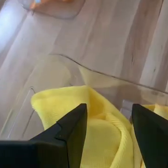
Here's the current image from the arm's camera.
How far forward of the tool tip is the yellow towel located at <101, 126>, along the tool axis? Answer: about 0.058 m
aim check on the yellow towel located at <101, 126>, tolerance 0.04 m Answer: no
